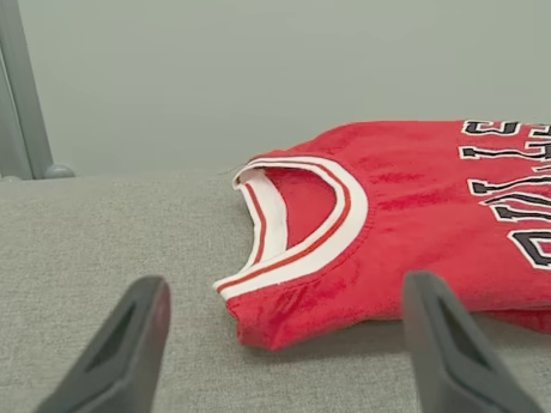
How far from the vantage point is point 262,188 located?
386 mm

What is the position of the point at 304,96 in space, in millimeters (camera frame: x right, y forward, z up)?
(39, 802, 147)

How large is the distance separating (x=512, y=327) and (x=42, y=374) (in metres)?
0.23

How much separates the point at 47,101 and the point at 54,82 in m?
0.03

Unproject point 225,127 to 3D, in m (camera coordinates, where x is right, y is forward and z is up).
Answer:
(-0.067, 0.803, 0.106)

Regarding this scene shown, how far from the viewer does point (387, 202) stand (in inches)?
12.72

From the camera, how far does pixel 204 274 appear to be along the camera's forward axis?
0.34m

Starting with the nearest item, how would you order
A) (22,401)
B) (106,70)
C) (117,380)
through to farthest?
(117,380) → (22,401) → (106,70)

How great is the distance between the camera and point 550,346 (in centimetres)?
28.6

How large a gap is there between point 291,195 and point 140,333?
281 mm

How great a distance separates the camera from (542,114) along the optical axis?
2.882 feet

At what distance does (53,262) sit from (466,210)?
0.779 ft

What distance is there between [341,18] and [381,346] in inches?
22.58

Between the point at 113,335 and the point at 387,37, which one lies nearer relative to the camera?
the point at 113,335

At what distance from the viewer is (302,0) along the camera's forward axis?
74.9cm

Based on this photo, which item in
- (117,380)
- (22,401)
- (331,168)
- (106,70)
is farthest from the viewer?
(106,70)

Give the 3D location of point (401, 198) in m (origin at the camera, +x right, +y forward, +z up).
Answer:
(0.069, 0.325, 0.004)

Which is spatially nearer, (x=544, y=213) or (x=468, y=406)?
(x=468, y=406)

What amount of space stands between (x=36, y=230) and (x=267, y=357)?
0.19 meters

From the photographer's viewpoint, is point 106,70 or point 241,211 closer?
point 241,211

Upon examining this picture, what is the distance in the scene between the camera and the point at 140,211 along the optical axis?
0.41 m

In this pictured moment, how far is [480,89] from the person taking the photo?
2.769 ft

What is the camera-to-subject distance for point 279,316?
10.58 inches
